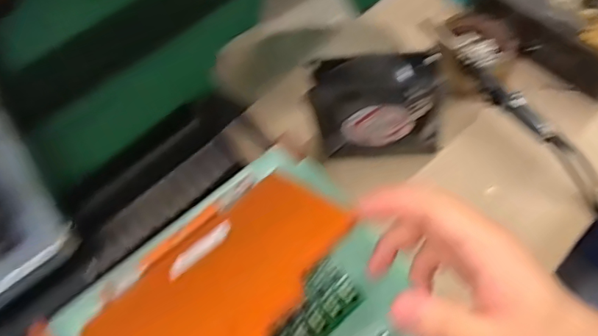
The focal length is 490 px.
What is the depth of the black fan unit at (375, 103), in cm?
46.6
